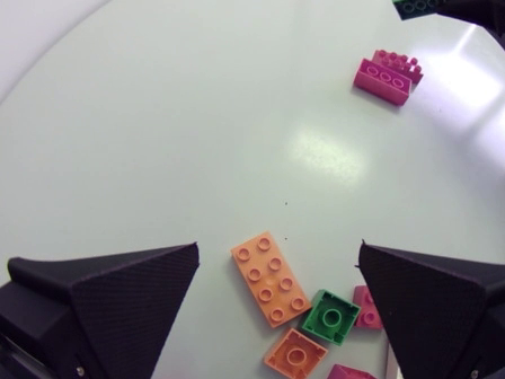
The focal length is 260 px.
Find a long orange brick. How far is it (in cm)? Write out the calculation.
Location: (268, 278)
Opposite edges: (250, 290), (290, 268)
Span in pixels = sqrt((290 - 250)^2 + (290 - 268)^2) = 46 px
Actual span: about 3.1 cm
Depth = focal length * actual span / span in pixels = 260 * 3.1 / 46 = 17.5 cm
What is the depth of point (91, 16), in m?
0.35
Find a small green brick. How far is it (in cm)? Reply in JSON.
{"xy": [330, 316], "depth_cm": 15.9}
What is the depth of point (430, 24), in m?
0.37
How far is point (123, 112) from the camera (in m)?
0.24
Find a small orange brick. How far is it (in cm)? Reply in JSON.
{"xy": [297, 355], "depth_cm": 14.6}
